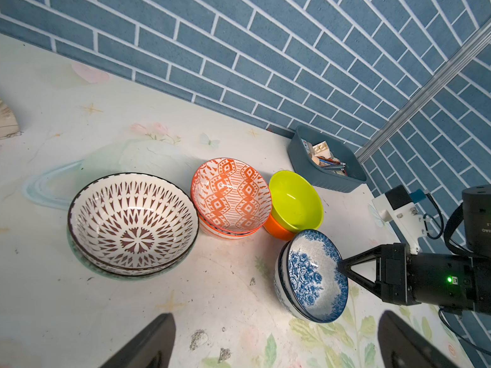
Q1. Are the gripper fingertips closer than 4.8 inches to the orange bowl at (272, 226)?
A) Yes
B) No
A1. B) No

Q2. With 10 inches more along my pointing direction, would I still be short of the lattice bowl at (132, 214)?
A) No
B) Yes
A2. A) No

Q3. Tell me the sideways offset of the lattice bowl at (132, 214) relative to the end effector.
A) left 6.8 inches
B) right 6.8 inches
A3. A) left 6.8 inches

